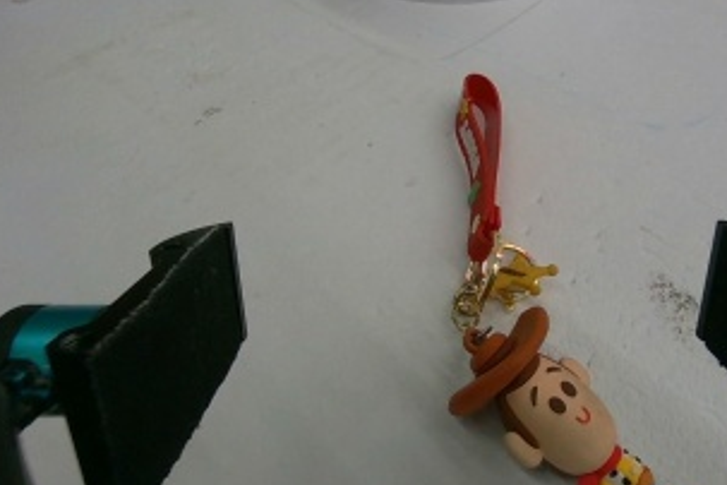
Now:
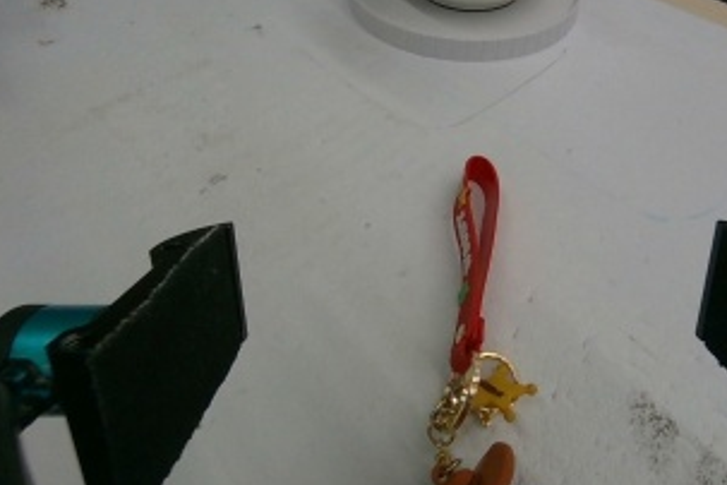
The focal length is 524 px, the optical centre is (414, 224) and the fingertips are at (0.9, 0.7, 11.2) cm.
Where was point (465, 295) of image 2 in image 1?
[476, 193]
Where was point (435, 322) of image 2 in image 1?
[447, 224]
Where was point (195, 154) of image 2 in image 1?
[186, 91]
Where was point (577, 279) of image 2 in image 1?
[583, 181]
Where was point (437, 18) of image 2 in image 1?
out of view
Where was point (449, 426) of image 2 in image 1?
[474, 306]
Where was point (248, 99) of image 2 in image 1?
[236, 42]
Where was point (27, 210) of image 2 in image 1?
[12, 147]
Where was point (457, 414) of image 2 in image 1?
[480, 296]
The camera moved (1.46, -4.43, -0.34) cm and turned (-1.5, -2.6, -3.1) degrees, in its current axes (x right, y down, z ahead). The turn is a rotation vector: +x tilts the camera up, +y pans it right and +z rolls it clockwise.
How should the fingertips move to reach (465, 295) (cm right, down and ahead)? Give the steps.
In image 1: (476, 193)
Lens distortion: small
With the camera's turn undone = (476, 193) rotated by (1.5, 2.6, 3.1) degrees = (502, 183)
Parallax in y = 183 - 295 = -112 px
Pixels from centre = 183 - 224 = -41 px
Depth = (focal length * move down - pixels from centre * move ahead) / parallax = (524 * (-4.43) - (-41) * (-0.34)) / (-112) = (-2321.32 - 13.94) / (-112) = -2335.26 / (-112) = 20.9 cm
Right of the camera = (x - centre x) * depth / focal length = (465 - 414) * 20.9 / 524 = 2.0 cm
Down from the camera = (y - centre y) * depth / focal length = (295 - 224) * 20.9 / 524 = 2.8 cm
From the fingertips = (right, down, depth) - fingertips = (2.0, 2.8, 20.9) - (0.9, 0.7, 11.2) = (1.1, 2.1, 9.7) cm
Is that point where the fingertips would close? no
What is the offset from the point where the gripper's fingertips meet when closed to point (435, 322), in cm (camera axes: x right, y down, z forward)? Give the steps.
In image 1: (447, 224)
Lens distortion: small
With the camera's turn undone = (447, 224) rotated by (1.5, 2.6, 3.1) degrees = (471, 213)
Parallax in y = 213 - 322 = -109 px
Pixels from centre = 213 - 224 = -11 px
Depth = (focal length * move down - pixels from centre * move ahead) / parallax = (524 * (-4.43) - (-11) * (-0.34)) / (-109) = (-2321.32 - 3.74) / (-109) = -2325.06 / (-109) = 21.3 cm
Right of the camera = (x - centre x) * depth / focal length = (435 - 414) * 21.3 / 524 = 0.9 cm
Down from the camera = (y - centre y) * depth / focal length = (322 - 224) * 21.3 / 524 = 4.0 cm
From the fingertips = (right, down, depth) - fingertips = (0.9, 4.0, 21.3) - (0.9, 0.7, 11.2) = (0.0, 3.3, 10.1) cm
Is that point where the fingertips would close? no
